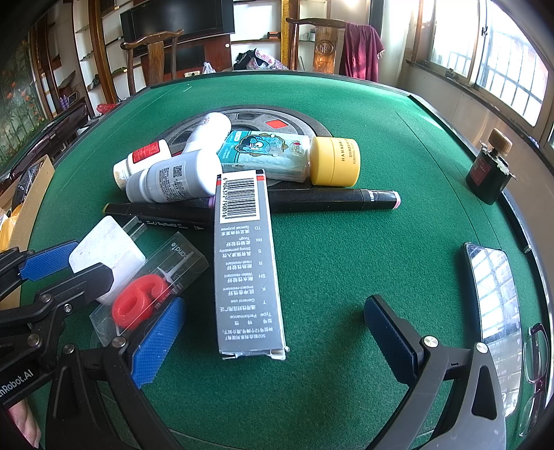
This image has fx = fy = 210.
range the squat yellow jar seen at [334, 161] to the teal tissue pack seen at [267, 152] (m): 0.058
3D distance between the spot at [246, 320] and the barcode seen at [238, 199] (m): 0.059
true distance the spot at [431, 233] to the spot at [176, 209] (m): 0.204
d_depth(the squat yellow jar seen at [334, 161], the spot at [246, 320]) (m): 0.063
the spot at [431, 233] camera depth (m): 0.146
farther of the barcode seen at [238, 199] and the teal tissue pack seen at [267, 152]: teal tissue pack
